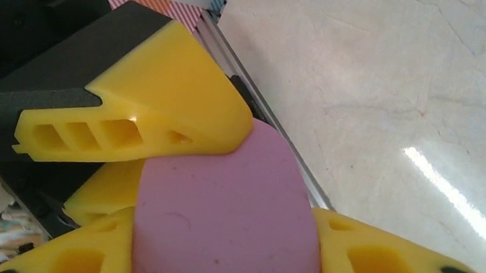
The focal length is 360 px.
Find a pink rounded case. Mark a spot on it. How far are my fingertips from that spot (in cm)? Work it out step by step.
Where the fingertips would meet: at (225, 230), depth ≈ 9.3 cm
Pink rounded case: at (220, 226), depth ≈ 7.3 cm
Forward = object depth - fingertip depth = 7.3 - 9.3 = -2.0 cm
Right of the fingertips ≈ -0.1 cm
Down from the fingertips ≈ -0.8 cm
Straight-line distance = sqrt(forward^2 + right^2 + down^2) = sqrt((-2.0)^2 + (-0.1)^2 + (-0.8)^2) = 2.2 cm
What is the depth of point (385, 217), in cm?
35.4
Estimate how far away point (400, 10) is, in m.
0.359
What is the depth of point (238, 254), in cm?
6.8
